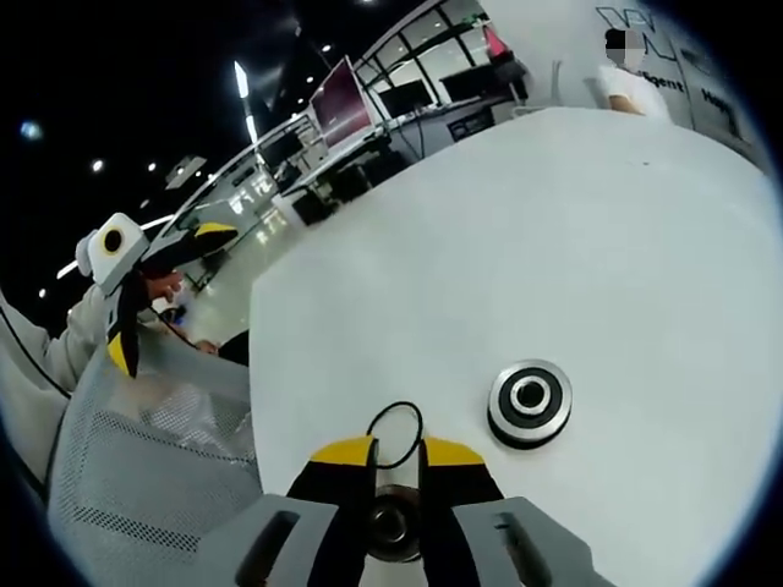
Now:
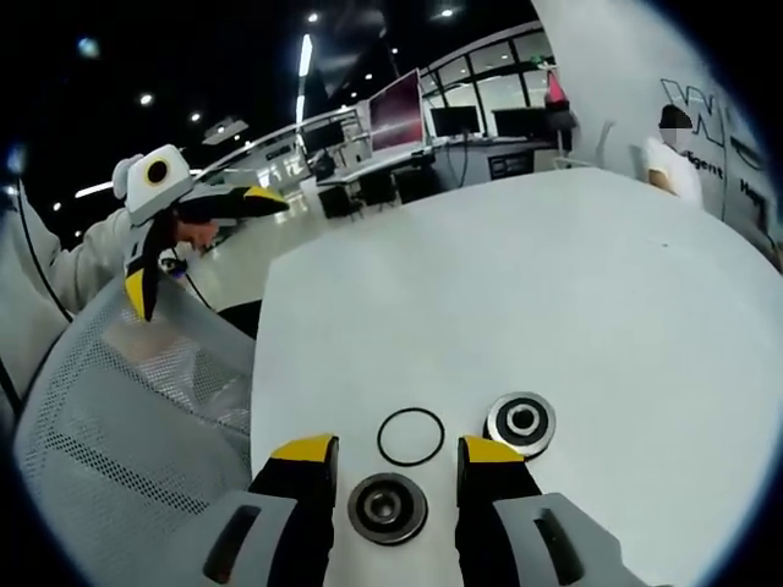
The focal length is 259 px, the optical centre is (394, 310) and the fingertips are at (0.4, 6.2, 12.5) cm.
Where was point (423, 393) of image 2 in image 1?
[423, 384]
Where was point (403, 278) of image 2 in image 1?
[379, 264]
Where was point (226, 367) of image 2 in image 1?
[229, 400]
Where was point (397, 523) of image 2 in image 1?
[407, 540]
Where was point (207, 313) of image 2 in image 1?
[193, 354]
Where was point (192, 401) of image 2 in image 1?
[219, 441]
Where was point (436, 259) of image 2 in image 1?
[409, 236]
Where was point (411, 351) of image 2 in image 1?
[399, 340]
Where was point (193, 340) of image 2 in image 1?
[189, 383]
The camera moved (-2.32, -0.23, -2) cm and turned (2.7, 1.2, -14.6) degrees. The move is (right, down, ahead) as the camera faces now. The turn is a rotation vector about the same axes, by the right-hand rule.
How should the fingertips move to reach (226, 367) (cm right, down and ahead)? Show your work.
In image 1: (229, 400)
Lens distortion: too large to triangulate
Estimated depth ≈ 24.2 cm
Right of the camera ≈ -18.9 cm
Down from the camera ≈ 6.4 cm
From the fingertips = (right, down, depth) − fingertips = (-18.9, 6.4, 24.2) − (0.4, 6.2, 12.5) = (-19.3, 0.2, 11.7) cm
Between the fingers? no
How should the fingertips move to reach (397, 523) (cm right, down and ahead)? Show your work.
In image 1: (407, 540)
Lens distortion: too large to triangulate
Estimated depth ≈ 9.6 cm
Right of the camera ≈ 0.2 cm
Down from the camera ≈ 10.6 cm
From the fingertips = (right, down, depth) − fingertips = (0.2, 10.6, 9.6) − (0.4, 6.2, 12.5) = (-0.2, 4.4, -2.9) cm
Between the fingers? no
